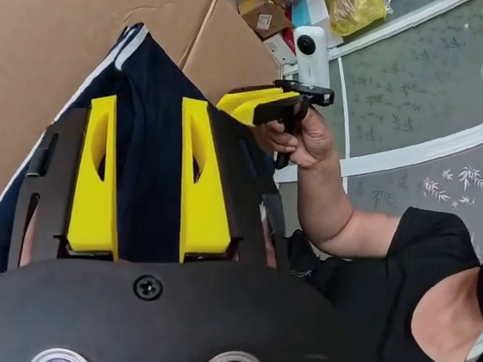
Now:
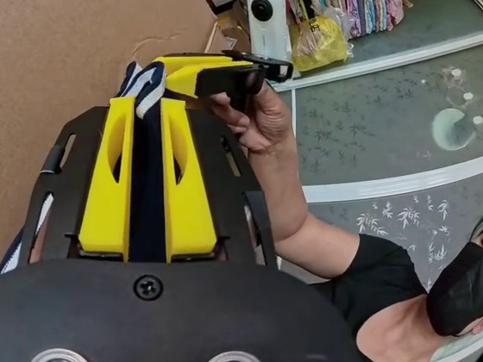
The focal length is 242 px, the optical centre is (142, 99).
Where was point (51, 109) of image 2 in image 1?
[52, 62]
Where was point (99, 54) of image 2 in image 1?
[92, 21]
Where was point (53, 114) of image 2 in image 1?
[54, 65]
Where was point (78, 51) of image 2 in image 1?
[73, 20]
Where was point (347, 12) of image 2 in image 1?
out of view
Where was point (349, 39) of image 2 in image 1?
out of view
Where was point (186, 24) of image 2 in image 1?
out of view
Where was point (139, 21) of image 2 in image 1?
out of view
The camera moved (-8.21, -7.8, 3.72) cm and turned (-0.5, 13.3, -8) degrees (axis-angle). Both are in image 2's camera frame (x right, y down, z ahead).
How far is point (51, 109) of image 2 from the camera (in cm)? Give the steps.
Match in image 1: (52, 62)
Lens distortion: small
With the camera's turn undone = (52, 62) rotated by (0.5, -13.3, 8) degrees = (-12, 37)
Disparity in y = 37 − 109 = -72 px
Pixels from centre = 37 − 99 = -62 px
Depth = (focal length × move down − pixels from centre × move ahead) / disparity = (242 × (-7.8) − (-62) × 3.72) / (-72) = (-1887.6 − (-230.64)) / (-72) = -1656.96 / (-72) = 23.0 cm
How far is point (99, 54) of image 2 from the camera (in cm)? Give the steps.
Match in image 1: (92, 21)
Lens distortion: small
With the camera's turn undone = (92, 21) rotated by (0.5, -13.3, 8) degrees = (42, 2)
Disparity in x = 42 − 99 = -57 px
Pixels from centre = 42 − 142 = -100 px
Depth = (focal length × move right − pixels from centre × move ahead) / disparity = (242 × (-8.21) − (-100) × 3.72) / (-57) = (-1986.82 − (-372)) / (-57) = -1614.82 / (-57) = 28.3 cm
